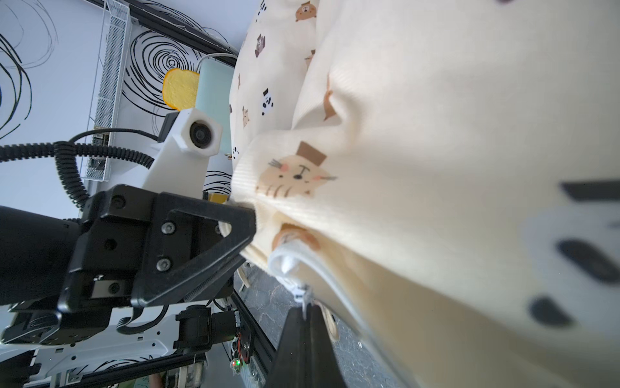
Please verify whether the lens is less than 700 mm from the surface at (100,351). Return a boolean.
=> true
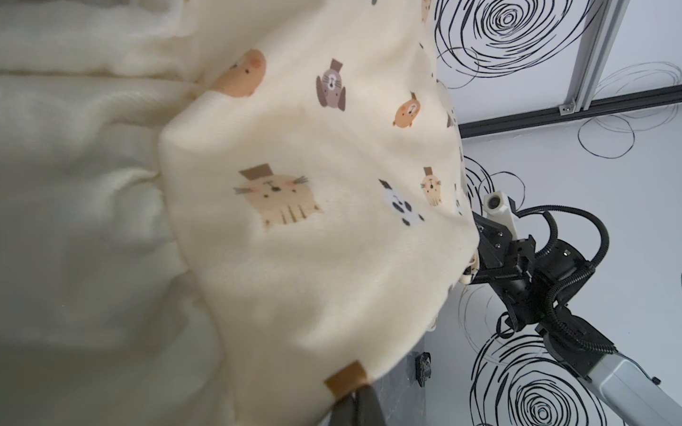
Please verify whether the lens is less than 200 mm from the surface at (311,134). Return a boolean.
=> true
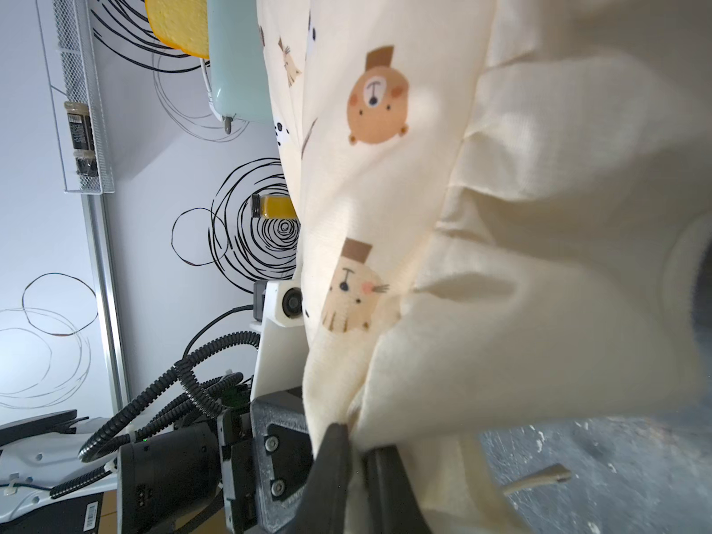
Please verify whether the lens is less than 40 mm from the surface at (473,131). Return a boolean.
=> false
